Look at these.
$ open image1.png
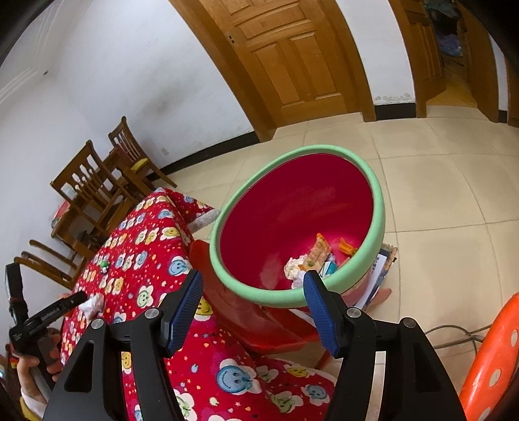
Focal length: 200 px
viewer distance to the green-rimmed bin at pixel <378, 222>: 179 millimetres
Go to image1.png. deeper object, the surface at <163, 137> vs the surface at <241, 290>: the surface at <163, 137>
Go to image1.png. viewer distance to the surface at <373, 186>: 200 millimetres
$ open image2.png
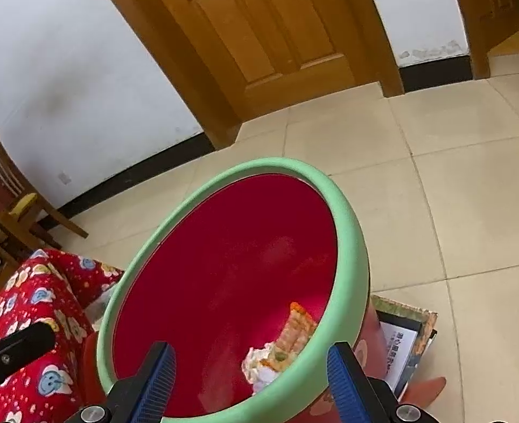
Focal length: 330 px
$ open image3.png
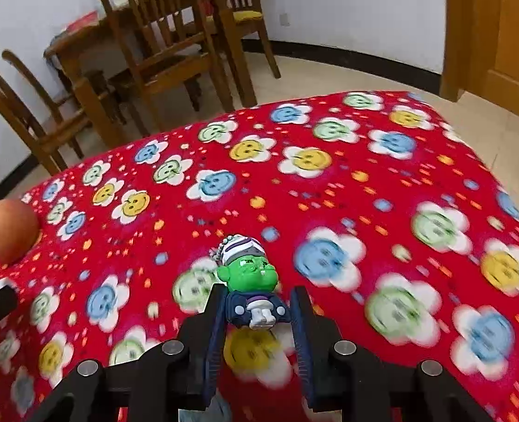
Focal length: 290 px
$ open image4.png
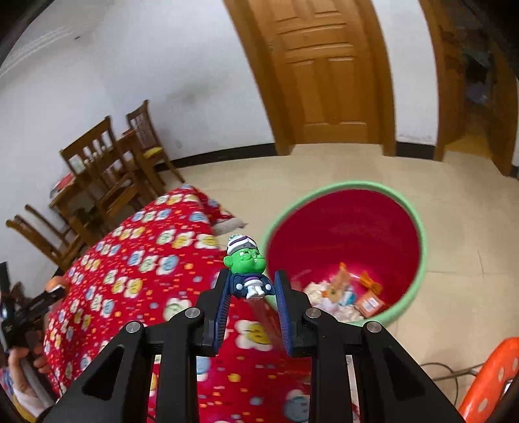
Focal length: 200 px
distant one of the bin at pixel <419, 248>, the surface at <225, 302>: the bin at pixel <419, 248>
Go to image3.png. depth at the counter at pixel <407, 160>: 191 millimetres
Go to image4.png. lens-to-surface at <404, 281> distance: 234 millimetres
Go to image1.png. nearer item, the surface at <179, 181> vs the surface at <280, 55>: the surface at <280, 55>
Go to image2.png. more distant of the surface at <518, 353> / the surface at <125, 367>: the surface at <518, 353>
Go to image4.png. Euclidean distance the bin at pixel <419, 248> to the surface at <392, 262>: 122 millimetres
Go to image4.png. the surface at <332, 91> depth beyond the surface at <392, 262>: 937 millimetres
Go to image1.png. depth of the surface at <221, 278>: 235 millimetres
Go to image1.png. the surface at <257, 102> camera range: 1459 millimetres
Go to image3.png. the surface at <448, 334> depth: 107 millimetres
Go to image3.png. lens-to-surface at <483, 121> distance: 1038 millimetres
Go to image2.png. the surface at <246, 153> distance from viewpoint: 1567 millimetres
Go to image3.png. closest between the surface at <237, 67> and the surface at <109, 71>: the surface at <237, 67>
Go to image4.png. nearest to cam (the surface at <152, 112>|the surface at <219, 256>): the surface at <219, 256>
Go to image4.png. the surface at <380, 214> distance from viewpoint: 293 millimetres
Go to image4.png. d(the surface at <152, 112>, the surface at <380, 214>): 2366 millimetres
